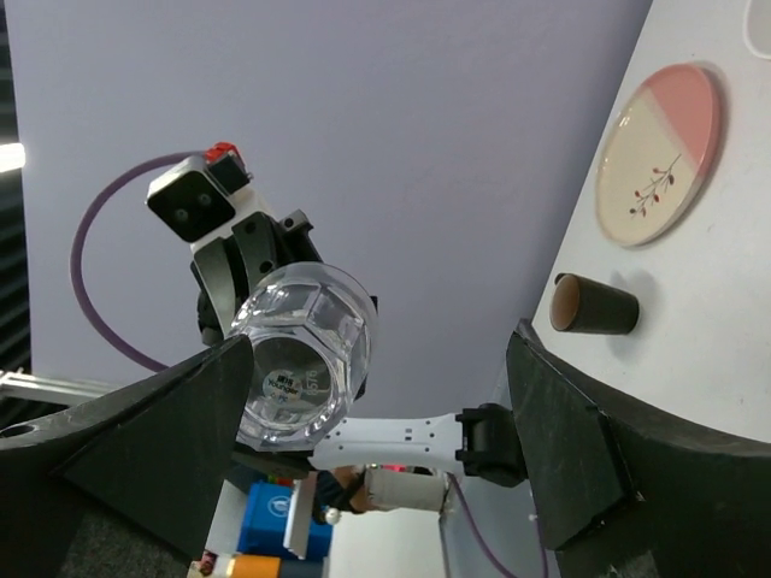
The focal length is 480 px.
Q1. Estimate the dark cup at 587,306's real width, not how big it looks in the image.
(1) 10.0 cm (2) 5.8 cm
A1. 2

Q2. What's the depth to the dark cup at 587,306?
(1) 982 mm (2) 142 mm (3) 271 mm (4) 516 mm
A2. 4

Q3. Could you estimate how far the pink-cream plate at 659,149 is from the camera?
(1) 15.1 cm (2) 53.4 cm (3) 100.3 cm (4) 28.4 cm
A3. 2

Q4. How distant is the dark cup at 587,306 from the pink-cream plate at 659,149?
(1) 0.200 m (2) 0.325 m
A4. 1

